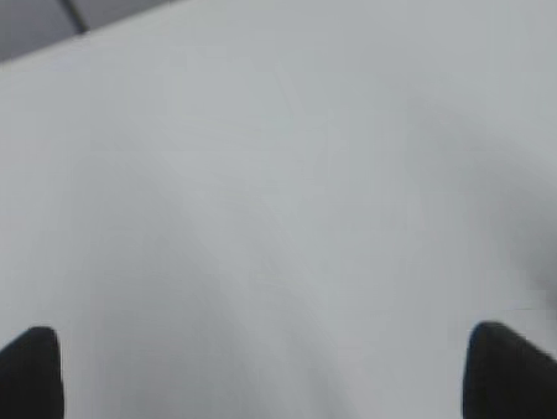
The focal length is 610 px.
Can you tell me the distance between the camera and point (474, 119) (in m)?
0.417

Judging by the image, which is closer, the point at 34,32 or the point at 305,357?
the point at 305,357

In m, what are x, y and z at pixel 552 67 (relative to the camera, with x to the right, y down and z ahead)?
(0.191, -0.099, 0.435)

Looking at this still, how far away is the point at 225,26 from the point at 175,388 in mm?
288

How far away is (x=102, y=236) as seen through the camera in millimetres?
386

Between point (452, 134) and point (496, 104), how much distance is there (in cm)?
4.0

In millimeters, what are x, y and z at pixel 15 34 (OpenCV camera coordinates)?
(-240, -160, 545)

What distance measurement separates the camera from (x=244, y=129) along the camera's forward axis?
1.393 feet

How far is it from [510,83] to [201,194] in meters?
0.228

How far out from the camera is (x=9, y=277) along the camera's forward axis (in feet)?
1.232

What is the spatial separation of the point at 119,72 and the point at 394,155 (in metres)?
0.220

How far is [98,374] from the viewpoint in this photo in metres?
0.338

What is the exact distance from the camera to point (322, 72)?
0.451 m

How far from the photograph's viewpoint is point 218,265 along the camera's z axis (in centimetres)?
36.8

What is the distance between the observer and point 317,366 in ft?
1.077

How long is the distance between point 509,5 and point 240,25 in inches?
8.15

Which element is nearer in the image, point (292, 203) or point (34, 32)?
point (292, 203)

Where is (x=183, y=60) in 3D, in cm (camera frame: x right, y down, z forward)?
(-7.4, -11.6, 46.7)

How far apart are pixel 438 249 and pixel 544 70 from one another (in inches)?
6.58

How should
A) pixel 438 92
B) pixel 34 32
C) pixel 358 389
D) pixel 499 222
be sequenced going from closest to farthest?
pixel 358 389, pixel 499 222, pixel 438 92, pixel 34 32

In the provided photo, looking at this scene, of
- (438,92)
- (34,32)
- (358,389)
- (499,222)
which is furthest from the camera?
(34,32)

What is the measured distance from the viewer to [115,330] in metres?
0.351

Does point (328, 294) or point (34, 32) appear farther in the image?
point (34, 32)
